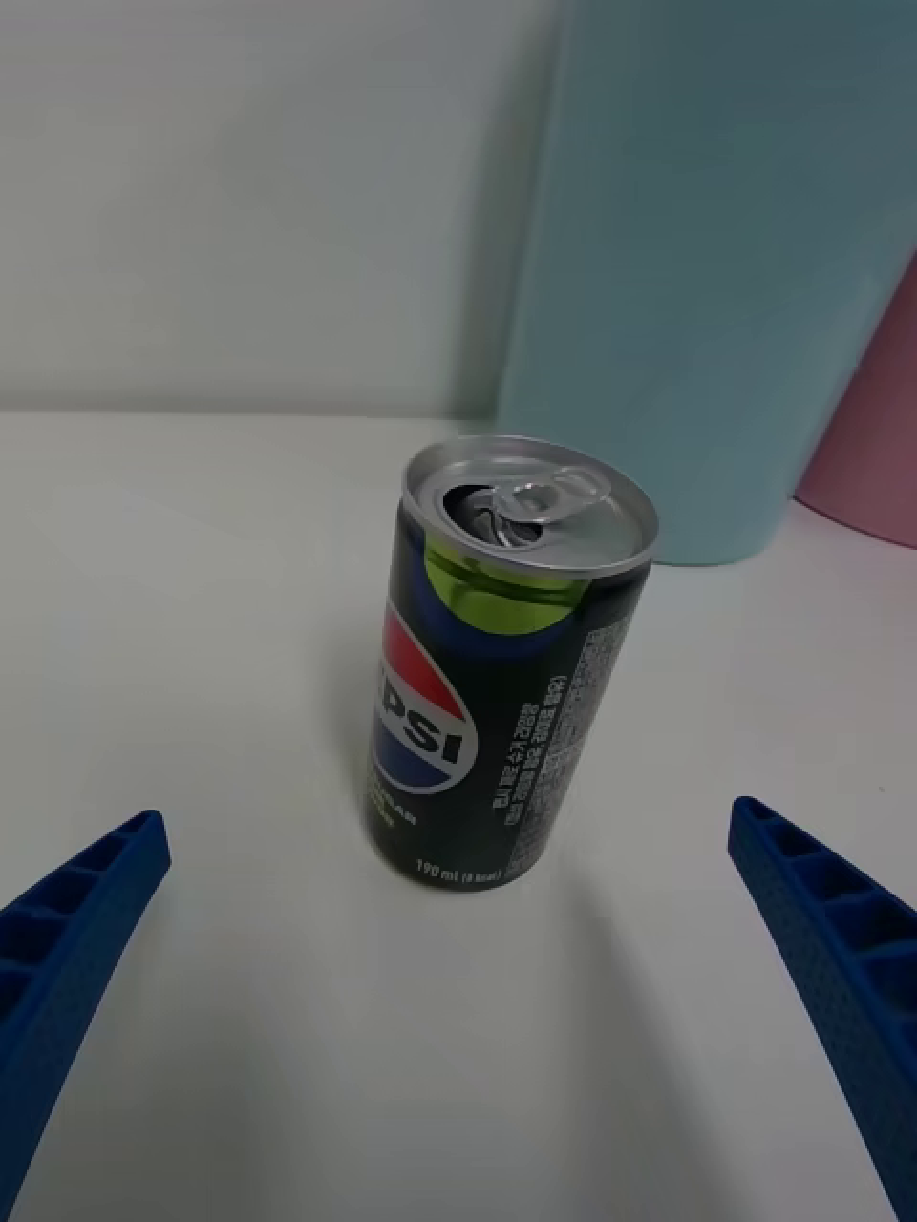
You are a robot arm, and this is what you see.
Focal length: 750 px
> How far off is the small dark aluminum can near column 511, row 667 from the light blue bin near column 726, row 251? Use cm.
20.0
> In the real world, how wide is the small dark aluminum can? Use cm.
4.9
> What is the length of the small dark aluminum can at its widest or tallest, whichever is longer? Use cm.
11.3
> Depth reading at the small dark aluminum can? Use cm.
14.4
